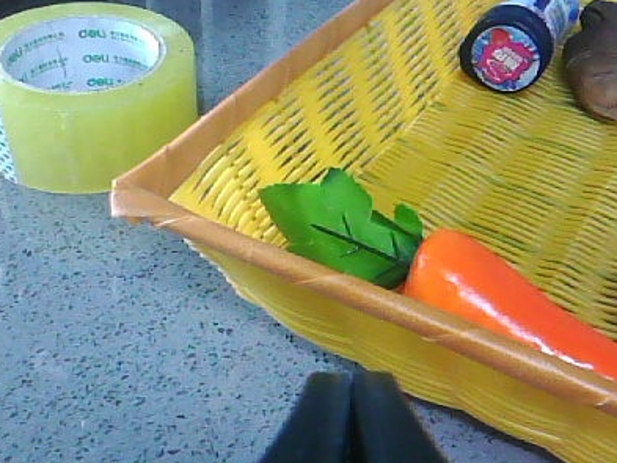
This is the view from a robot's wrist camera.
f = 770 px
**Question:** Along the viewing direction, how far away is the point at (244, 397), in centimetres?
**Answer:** About 30.0cm

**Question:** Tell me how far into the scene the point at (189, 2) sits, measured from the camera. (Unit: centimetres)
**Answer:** About 55.9cm

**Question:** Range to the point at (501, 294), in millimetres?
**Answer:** About 276mm

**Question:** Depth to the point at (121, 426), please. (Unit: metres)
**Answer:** About 0.291m

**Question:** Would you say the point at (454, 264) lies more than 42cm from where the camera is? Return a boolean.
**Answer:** False

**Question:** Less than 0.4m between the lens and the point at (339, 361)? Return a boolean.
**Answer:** True

